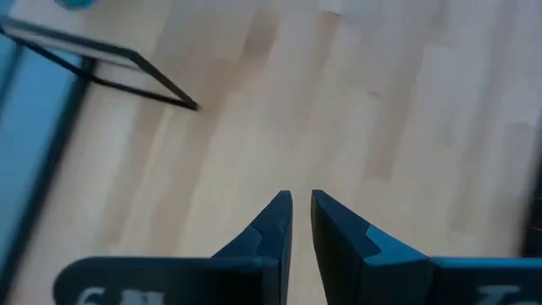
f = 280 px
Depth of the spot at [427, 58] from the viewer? 42.4 cm.
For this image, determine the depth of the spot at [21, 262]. 44.6 cm.
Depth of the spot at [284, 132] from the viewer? 43.2 cm.
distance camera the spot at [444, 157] 40.3 cm.
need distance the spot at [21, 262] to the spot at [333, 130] 54.9 cm.
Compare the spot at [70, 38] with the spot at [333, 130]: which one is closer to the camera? The spot at [70, 38].
